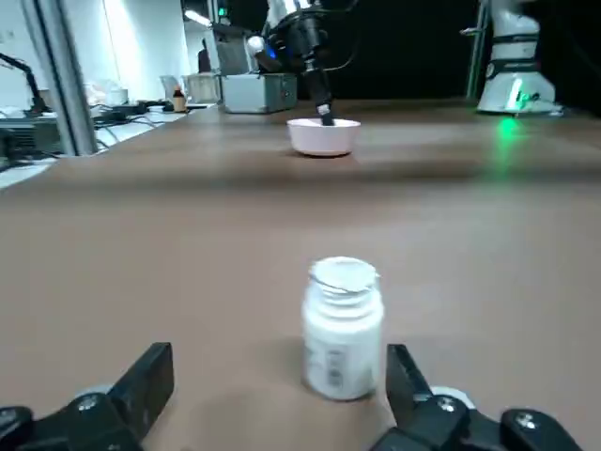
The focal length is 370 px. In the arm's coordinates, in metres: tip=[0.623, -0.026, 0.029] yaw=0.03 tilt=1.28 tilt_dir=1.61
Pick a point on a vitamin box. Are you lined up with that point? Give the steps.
Vitamin box: pixel (343, 329)
Spot straight below the gripper: (287, 390)
Error right in the image ≈ 0.026 m
Error up in the image ≈ -0.005 m (measured parallel to the ground, though from here the point appears above the landing spot)
Image right, in the arm's axes = (cos(yaw), sin(yaw)) = (cos(0.03), sin(0.03)) = (1.000, 0.030)
Image up, in the arm's axes = (-sin(yaw), cos(yaw)) = (-0.030, 1.000)
Move = error right × image right + error up × image up = 0.026 × (1.000, 0.030) + (-0.005) × (-0.030, 1.000) = (0.026, -0.004) m
Target = tip + move = (0.623, -0.026) + (0.026, -0.004) = (0.649, -0.030) m
Length of the move = √(0.026² + (-0.004)²) = 0.026 m
Lined up (within 0.02 m)? 0.026 ≥ 0.02, so no
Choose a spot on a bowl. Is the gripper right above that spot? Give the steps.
Bowl: pixel (324, 136)
Spot straight below the gripper: (287, 390)
Error right in the image ≈ 0.038 m
Error up in the image ≈ 0.444 m
Image right, in the arm's axes = (cos(yaw), sin(yaw)) = (cos(0.03), sin(0.03)) = (1.000, 0.030)
Image up, in the arm's axes = (-sin(yaw), cos(yaw)) = (-0.030, 1.000)
Move = error right × image right + error up × image up = 0.038 × (1.000, 0.030) + 0.444 × (-0.030, 1.000) = (0.025, 0.445) m
Target = tip + move = (0.623, -0.026) + (0.025, 0.445) = (0.648, 0.419) m
Length of the move = √(0.025² + 0.445²) = 0.446 m
Lined up (within 0.02 m)? 0.446 ≥ 0.02, so no
